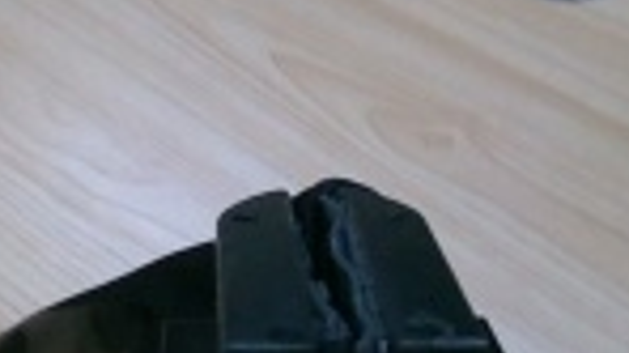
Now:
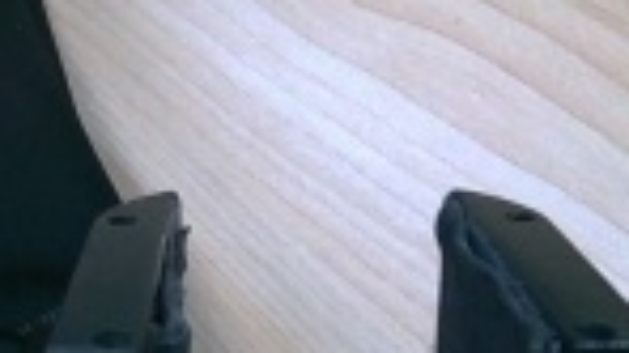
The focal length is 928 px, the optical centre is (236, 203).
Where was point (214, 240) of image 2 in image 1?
out of view
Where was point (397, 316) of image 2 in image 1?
out of view
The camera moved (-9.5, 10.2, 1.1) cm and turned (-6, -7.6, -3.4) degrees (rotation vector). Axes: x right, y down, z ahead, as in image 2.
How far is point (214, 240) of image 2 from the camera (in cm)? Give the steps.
In image 1: out of view, so can't triangulate
Estimated depth ≈ 19.5 cm
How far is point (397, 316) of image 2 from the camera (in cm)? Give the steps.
In image 1: out of view, so can't triangulate
Estimated depth ≈ 18.1 cm
